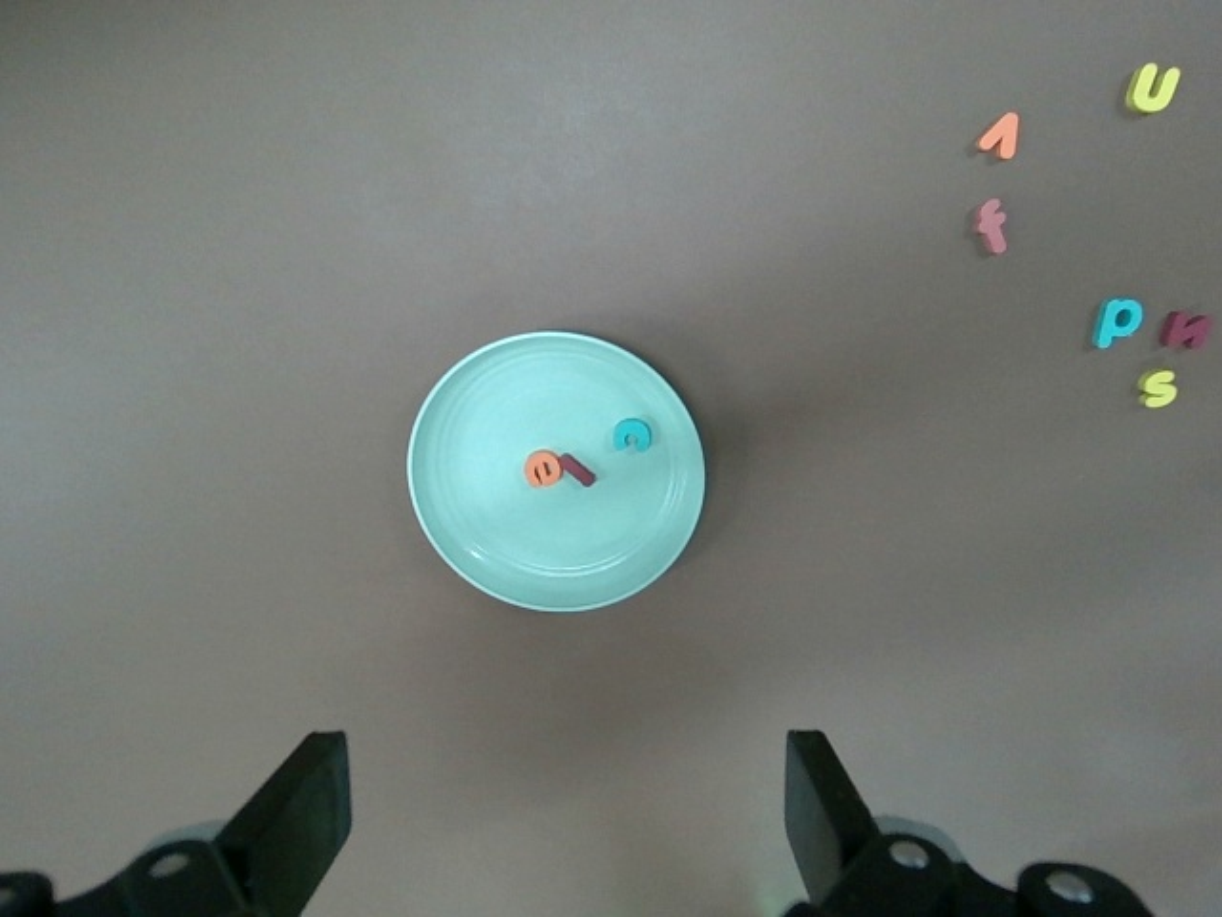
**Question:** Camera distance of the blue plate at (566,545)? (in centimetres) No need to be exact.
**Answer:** Approx. 53 centimeters.

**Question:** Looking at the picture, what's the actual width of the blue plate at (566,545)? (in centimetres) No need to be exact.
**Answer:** Approx. 20 centimeters.

